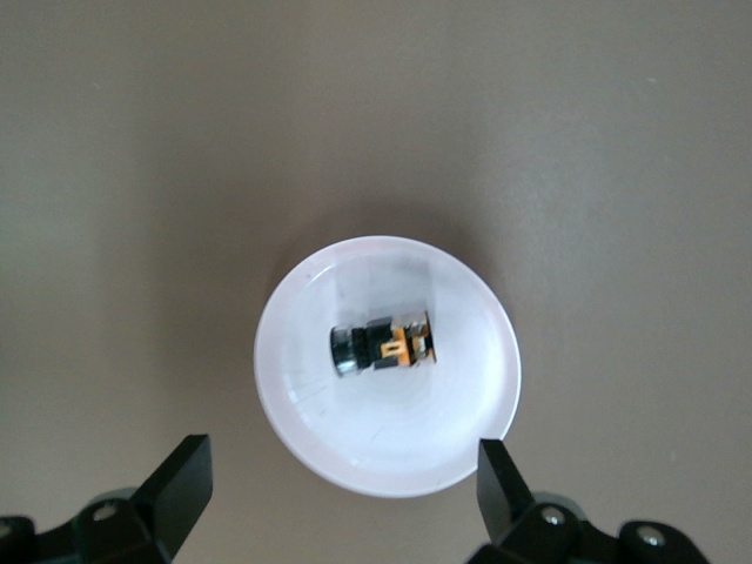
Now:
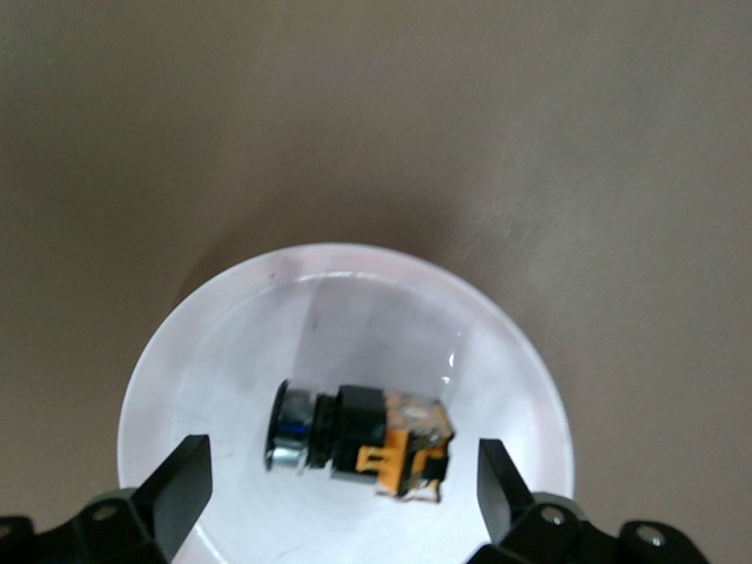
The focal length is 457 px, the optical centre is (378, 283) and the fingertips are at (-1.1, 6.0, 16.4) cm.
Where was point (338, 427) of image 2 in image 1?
[367, 340]
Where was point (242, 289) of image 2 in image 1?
[295, 289]
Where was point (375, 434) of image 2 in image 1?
[386, 336]
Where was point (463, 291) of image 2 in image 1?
[413, 244]
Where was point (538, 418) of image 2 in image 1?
[481, 297]
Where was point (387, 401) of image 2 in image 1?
[393, 319]
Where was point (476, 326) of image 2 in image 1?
[430, 261]
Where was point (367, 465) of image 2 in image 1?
[388, 354]
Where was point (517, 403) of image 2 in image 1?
[468, 295]
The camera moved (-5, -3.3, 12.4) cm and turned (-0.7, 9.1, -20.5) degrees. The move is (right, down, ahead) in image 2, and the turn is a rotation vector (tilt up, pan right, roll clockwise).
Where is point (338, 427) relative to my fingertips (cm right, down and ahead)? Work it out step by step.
Same point in image 1: (367, 340)
Lens distortion: small
With the camera's turn undone = (367, 340) rotated by (0.7, -9.1, 20.5) degrees = (276, 315)
Shift in y = 315 - 427 = -112 px
Pixels from centre = 315 - 283 = 32 px
Depth = (focal length * move down - pixels from centre * move ahead) / shift = (457 * (-3.3) - 32 * 12.4) / (-112) = (-1508.1 - 396.8) / (-112) = -1904.9 / (-112) = 17.0 cm
Right of the camera = (x - centre x) * depth / focal length = (338 - 378) * 17.0 / 457 = -1.5 cm
Down from the camera = (y - centre y) * depth / focal length = (427 - 283) * 17.0 / 457 = 5.4 cm
From the fingertips = (right, down, depth) - fingertips = (-1.5, 5.4, 17.0) - (-1.1, 6.0, 16.4) = (-0.4, -0.6, 0.6) cm
Between the fingers? maybe
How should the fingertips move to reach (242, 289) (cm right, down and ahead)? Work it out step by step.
Same point in image 1: (295, 289)
Lens distortion: small
With the camera's turn undone = (295, 289) rotated by (0.7, -9.1, 20.5) degrees = (223, 240)
Shift in y = 240 - 289 = -49 px
Pixels from centre = 240 - 283 = -43 px
Depth = (focal length * move down - pixels from centre * move ahead) / shift = (457 * (-3.3) - (-43) * 12.4) / (-49) = (-1508.1 - (-533.2)) / (-49) = -974.9 / (-49) = 19.9 cm
Right of the camera = (x - centre x) * depth / focal length = (242 - 378) * 19.9 / 457 = -5.9 cm
Down from the camera = (y - centre y) * depth / focal length = (289 - 283) * 19.9 / 457 = 0.3 cm
From the fingertips = (right, down, depth) - fingertips = (-5.9, 0.3, 19.9) - (-1.1, 6.0, 16.4) = (-4.8, -5.7, 3.5) cm
Between the fingers? no
